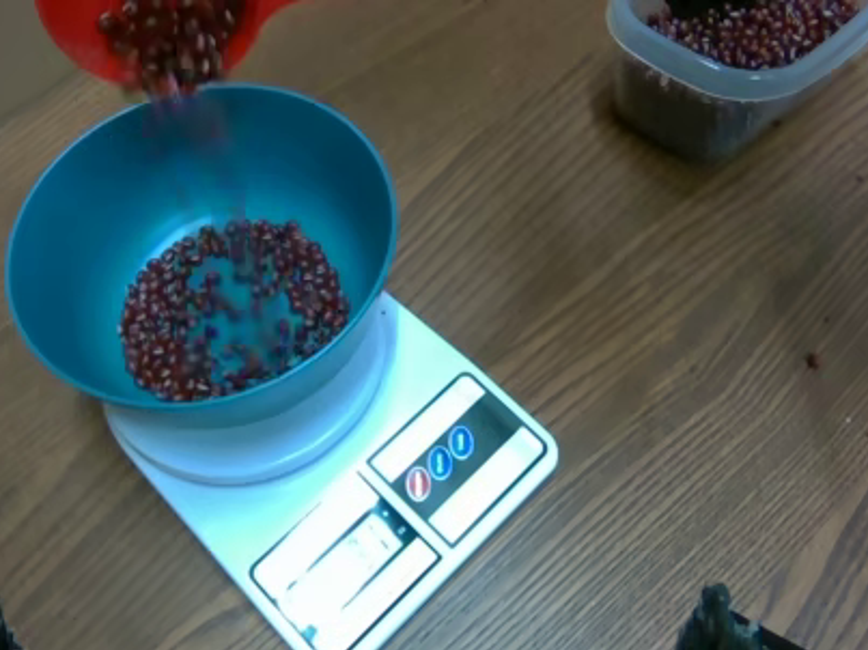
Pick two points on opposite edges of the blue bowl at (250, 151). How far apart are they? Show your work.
Real size ≈ 15.7 cm
Opposite edges: (164, 411), (238, 86)
Size in pixels = √((238 − 164)² + (411 − 86)²) = 333 px
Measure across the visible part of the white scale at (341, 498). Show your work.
Real size ≈ 15.0 cm
Opposite edges: (215, 556), (436, 335)
Size in pixels = √((436 − 215)² + (556 − 335)²) = 313 px
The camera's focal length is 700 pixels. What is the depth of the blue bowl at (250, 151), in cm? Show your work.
Depth = focal length × real size / size in pixels = 700 × 15.7 / 333 = 33.0 cm
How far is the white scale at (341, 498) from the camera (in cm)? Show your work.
Depth = focal length × real size / size in pixels = 700 × 15.0 / 313 = 33.5 cm
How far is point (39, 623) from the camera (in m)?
0.329
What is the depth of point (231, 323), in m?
0.337
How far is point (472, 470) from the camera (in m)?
0.325
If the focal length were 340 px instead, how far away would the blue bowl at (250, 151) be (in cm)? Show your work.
Depth = focal length × real size / size in pixels = 340 × 15.7 / 333 = 16.0 cm
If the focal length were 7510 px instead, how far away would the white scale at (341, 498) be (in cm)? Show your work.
Depth = focal length × real size / size in pixels = 7510 × 15.0 / 313 = 359.9 cm
